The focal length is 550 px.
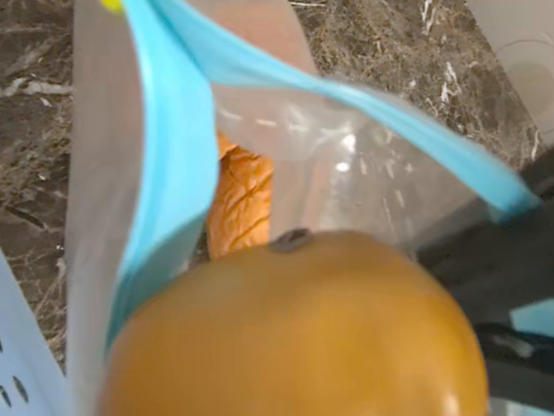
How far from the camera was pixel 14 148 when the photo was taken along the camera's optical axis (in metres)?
0.239

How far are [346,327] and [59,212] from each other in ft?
0.679

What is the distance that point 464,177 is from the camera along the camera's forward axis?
0.092 metres

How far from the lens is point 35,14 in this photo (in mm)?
258

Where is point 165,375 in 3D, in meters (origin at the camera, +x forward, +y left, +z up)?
(0.066, 0.013, -0.018)

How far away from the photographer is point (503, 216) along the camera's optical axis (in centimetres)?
9.5

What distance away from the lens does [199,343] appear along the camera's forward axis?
6.6cm

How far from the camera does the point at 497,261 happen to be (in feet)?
0.303

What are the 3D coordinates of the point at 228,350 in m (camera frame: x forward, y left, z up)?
(0.065, 0.005, -0.015)

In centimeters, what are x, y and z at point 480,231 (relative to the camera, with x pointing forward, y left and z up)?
(9.7, -3.5, -0.4)

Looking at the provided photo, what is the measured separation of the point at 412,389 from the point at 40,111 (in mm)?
229

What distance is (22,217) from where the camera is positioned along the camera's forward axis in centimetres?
23.4

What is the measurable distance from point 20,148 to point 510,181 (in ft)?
0.692

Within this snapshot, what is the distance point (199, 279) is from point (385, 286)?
0.023 m

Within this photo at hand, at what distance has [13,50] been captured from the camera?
248 millimetres

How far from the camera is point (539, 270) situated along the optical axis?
89 millimetres
